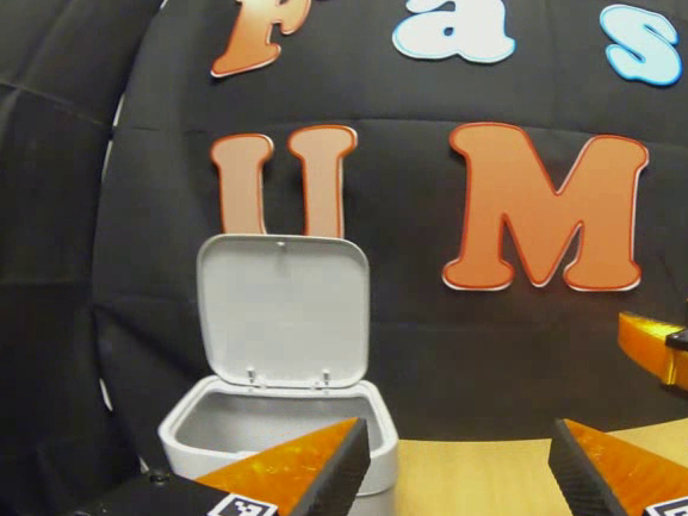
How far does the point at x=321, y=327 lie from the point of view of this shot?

approx. 475 millimetres

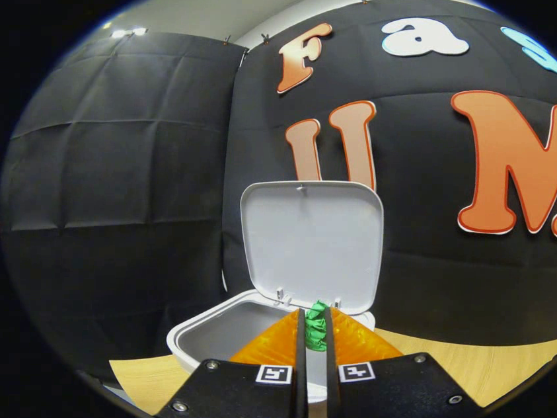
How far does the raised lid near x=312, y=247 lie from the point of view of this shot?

approx. 266 millimetres

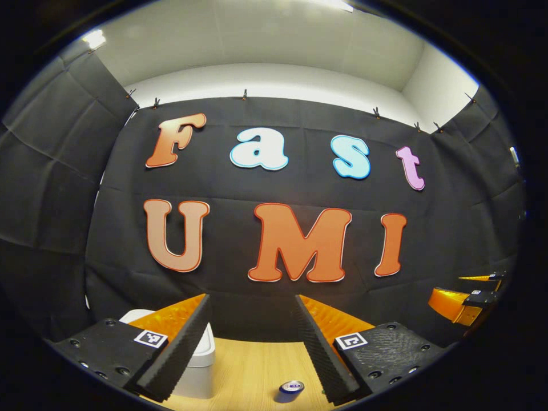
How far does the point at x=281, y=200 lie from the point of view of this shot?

approx. 679 millimetres

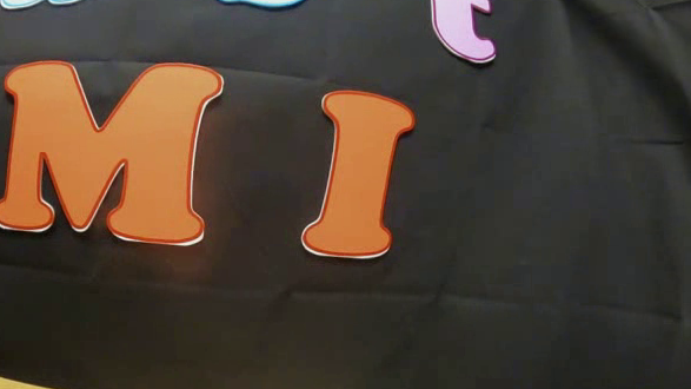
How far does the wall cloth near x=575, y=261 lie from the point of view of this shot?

approx. 751 millimetres

